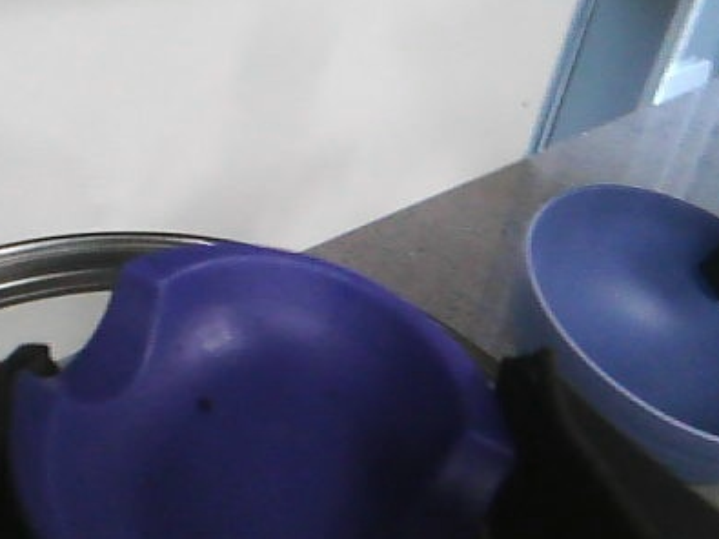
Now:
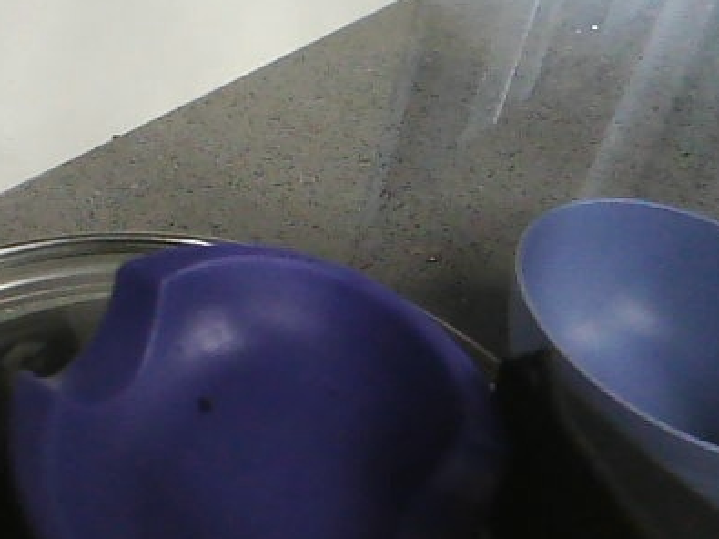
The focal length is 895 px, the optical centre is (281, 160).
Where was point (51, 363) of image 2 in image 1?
on the gripper
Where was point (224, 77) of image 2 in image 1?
[344, 226]
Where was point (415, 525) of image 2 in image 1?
on the gripper
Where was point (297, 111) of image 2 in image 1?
[402, 261]
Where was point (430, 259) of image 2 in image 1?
hidden
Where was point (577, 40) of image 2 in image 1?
hidden
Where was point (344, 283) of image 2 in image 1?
moved
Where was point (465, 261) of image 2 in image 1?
hidden
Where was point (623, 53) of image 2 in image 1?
hidden
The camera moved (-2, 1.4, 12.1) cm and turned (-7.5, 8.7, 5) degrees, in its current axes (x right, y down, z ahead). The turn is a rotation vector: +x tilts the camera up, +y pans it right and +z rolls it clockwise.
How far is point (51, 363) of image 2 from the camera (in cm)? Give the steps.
Same point in image 1: it moves with the camera, so can't triangulate
Estimated depth ≈ 10.4 cm
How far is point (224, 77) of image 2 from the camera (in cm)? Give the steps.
Same point in image 1: (344, 226)
Lens distortion: small
With the camera's turn undone = (344, 226) rotated by (7.5, -8.7, -5) degrees = (208, 109)
Parallax in y = 109 - 77 = 32 px
Pixels from centre = 109 - 160 = -51 px
Depth = (focal length * move down - pixels from centre * move ahead) / parallax = (895 * 1.4 - (-51) * 12.1) / 32 = (1253 - (-617.1)) / 32 = 1870.1 / 32 = 58.4 cm
